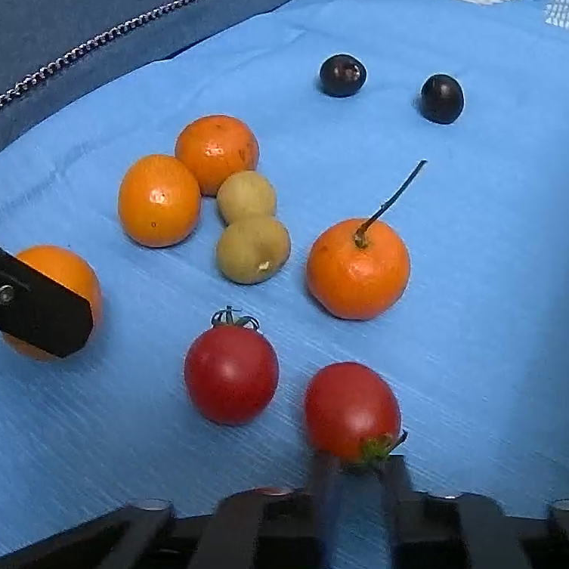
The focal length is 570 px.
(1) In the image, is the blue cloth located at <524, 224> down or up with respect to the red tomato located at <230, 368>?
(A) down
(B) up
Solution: (B)
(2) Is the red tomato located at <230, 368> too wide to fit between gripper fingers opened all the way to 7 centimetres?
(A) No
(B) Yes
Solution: (A)
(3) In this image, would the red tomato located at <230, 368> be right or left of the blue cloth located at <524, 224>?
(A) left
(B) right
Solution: (A)
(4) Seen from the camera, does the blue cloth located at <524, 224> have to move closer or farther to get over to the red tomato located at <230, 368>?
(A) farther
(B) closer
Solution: (B)
